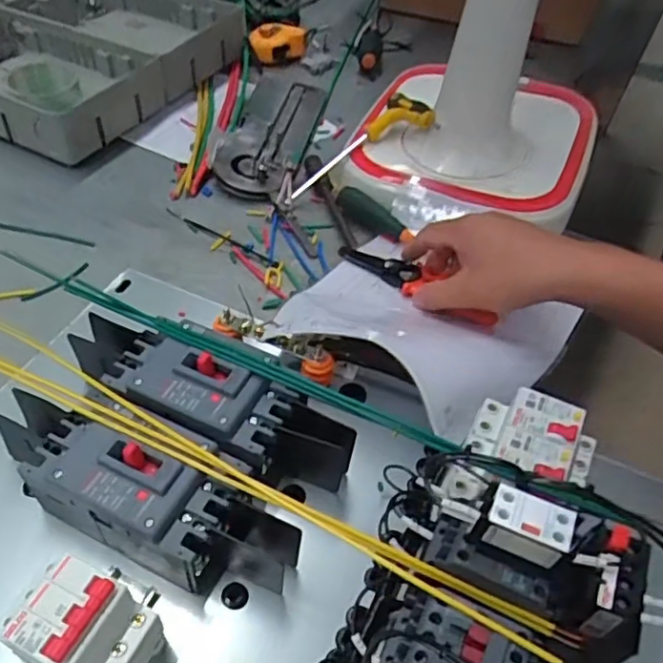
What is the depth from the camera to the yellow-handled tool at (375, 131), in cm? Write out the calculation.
Opposite edges: (288, 197), (435, 118)
Physical span across the line of sight ~ 17.9 cm
Span in the image = sqrt((435 - 288)**2 + (197 - 118)**2) = 167 px
Focal length ~ 610 px
Distance = focal length * physical span / span in the image = 610 * 17.9 / 167 = 65.4 cm
